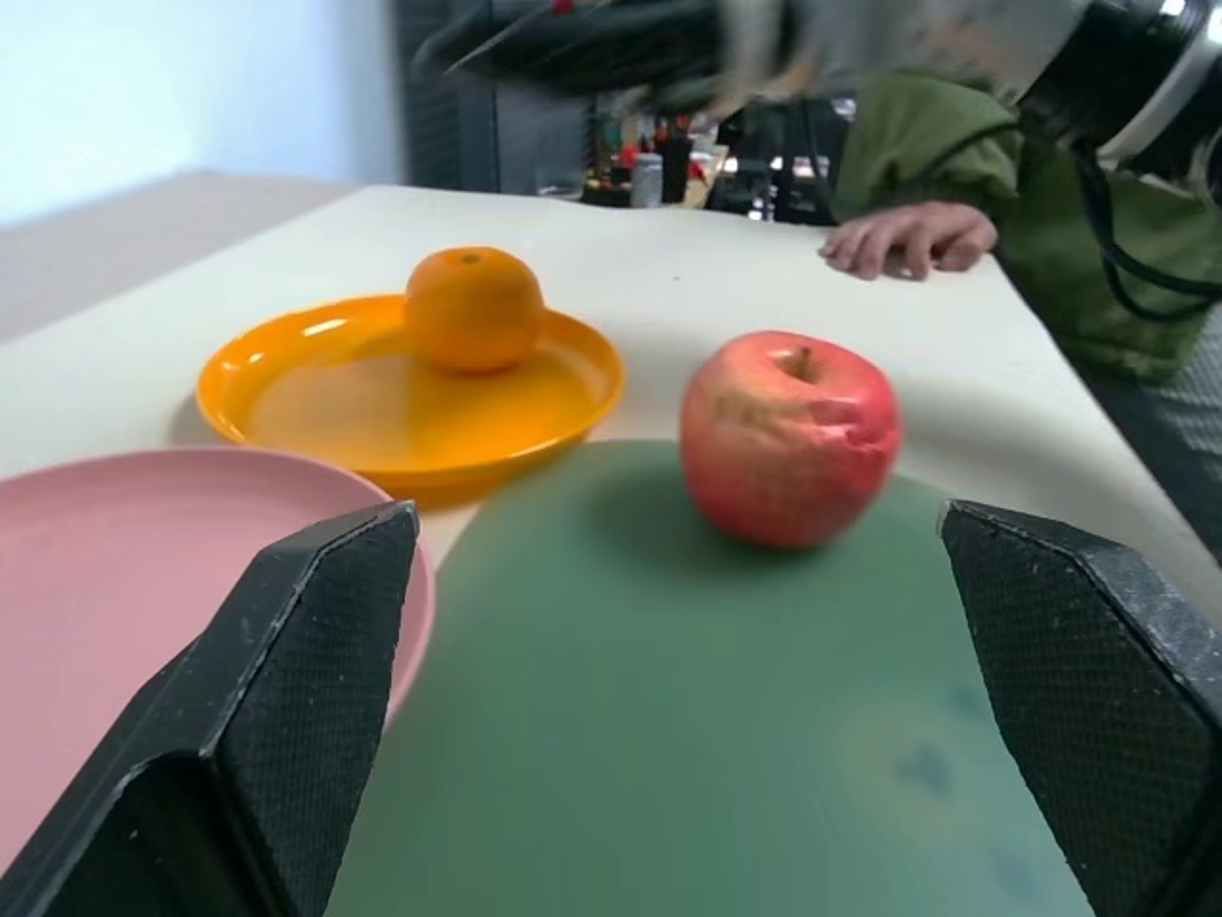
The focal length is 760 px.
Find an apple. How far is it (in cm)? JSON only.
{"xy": [791, 434], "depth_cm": 24.9}
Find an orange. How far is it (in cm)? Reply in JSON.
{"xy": [478, 310], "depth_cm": 37.7}
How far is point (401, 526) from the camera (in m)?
0.097
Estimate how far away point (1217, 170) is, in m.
0.280
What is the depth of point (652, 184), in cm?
128.3
